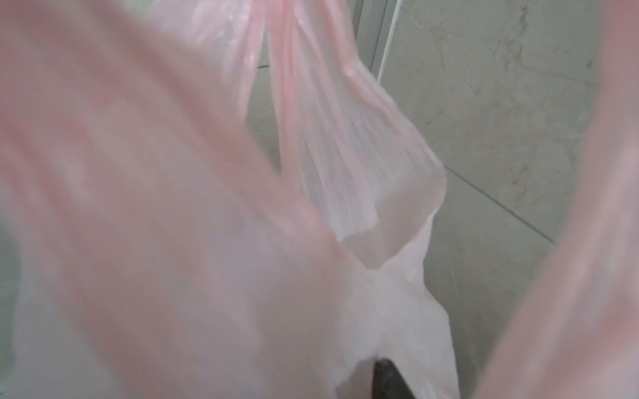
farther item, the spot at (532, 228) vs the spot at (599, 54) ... spot at (532, 228)
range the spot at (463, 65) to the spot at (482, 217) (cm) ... 11.5
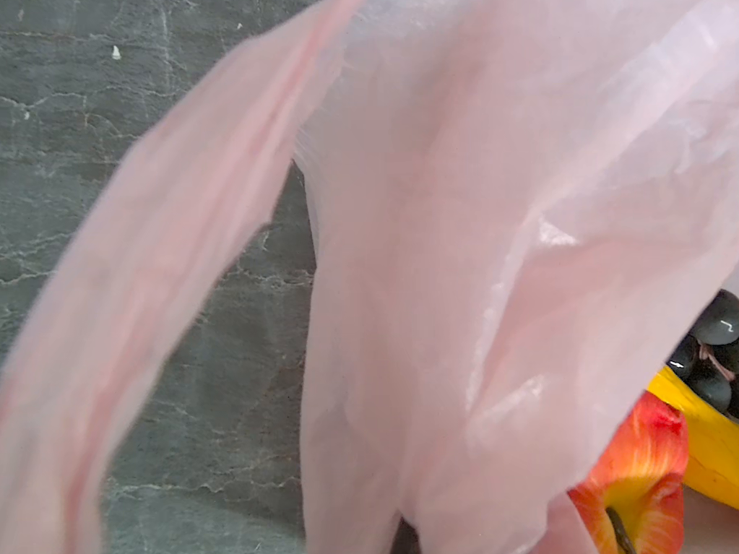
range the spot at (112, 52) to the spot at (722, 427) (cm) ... 24.3
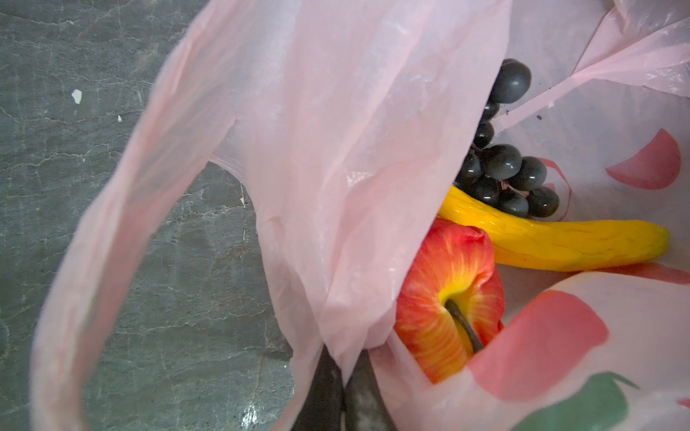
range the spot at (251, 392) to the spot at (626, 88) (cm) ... 32.7
